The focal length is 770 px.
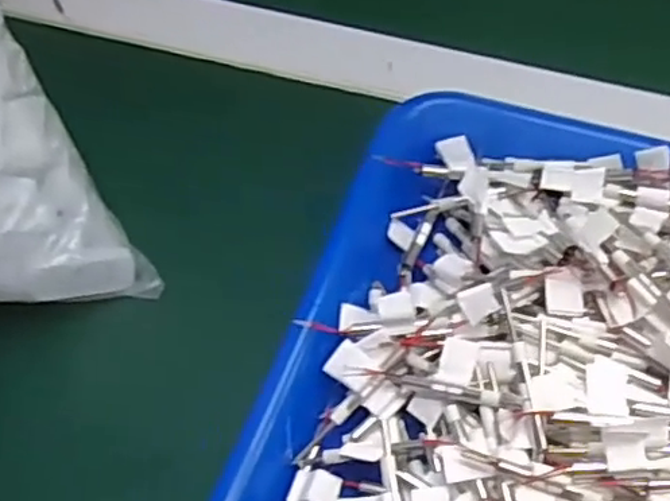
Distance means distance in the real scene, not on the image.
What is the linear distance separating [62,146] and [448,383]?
18.9 centimetres

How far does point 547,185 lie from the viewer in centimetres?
33.9

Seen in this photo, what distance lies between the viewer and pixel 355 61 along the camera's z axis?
1.383 feet

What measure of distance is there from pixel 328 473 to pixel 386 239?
0.362ft

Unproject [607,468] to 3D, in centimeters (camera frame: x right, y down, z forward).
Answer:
(9.3, 7.4, 24.4)

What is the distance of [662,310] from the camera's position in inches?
10.72

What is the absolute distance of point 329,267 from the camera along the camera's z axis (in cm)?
32.6

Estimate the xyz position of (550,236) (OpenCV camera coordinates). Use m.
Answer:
(0.089, -0.005, 0.309)

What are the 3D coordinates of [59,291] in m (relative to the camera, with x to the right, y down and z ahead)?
(-0.111, 0.020, 0.339)

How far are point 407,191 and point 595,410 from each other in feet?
0.462

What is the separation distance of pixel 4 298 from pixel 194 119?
0.845ft

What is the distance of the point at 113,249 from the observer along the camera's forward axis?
1.141 ft

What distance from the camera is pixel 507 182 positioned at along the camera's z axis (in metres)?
0.350

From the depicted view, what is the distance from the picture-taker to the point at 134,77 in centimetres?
52.1

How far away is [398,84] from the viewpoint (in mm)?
413

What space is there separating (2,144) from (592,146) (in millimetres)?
240

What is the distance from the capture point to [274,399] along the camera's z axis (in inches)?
11.55
